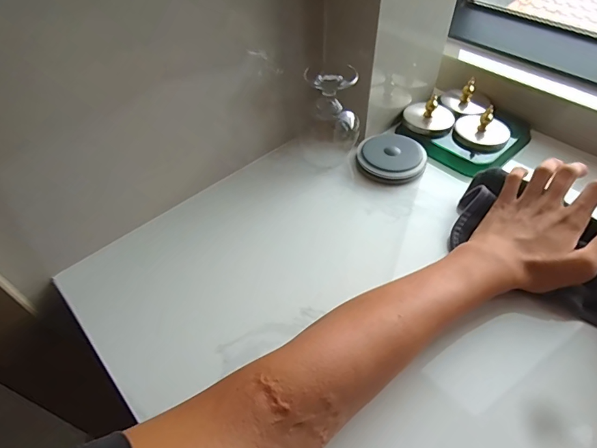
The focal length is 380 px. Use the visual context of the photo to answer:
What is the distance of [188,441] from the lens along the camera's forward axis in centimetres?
21.6

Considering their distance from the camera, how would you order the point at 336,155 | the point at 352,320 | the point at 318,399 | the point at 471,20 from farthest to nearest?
the point at 471,20
the point at 336,155
the point at 352,320
the point at 318,399

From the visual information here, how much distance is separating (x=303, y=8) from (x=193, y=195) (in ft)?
0.83

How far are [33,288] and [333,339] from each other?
0.34m

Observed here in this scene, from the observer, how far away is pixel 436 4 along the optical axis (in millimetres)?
494

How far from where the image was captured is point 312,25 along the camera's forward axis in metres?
0.45

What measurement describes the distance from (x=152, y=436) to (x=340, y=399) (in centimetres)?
11.7

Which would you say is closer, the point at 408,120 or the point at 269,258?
the point at 269,258

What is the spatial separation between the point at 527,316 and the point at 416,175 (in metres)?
0.20

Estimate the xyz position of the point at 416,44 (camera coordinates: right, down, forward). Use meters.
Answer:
(0.172, -0.260, 0.554)

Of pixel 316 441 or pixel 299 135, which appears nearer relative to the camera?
pixel 316 441

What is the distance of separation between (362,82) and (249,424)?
1.258ft

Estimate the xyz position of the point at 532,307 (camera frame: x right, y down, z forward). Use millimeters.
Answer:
(218, 77, 356)

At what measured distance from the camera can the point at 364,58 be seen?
441 mm

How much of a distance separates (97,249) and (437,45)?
51.4cm

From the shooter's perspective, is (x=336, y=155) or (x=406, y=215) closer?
(x=406, y=215)

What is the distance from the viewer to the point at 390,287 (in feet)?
1.07

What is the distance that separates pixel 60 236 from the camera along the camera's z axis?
1.336 ft

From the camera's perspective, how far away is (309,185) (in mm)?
490

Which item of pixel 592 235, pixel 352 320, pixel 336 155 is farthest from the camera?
pixel 336 155

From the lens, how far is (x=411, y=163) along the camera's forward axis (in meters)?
0.48

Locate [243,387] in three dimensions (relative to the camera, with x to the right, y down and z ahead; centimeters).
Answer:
(-3.4, 10.1, 23.6)

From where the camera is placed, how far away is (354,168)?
49.7 centimetres
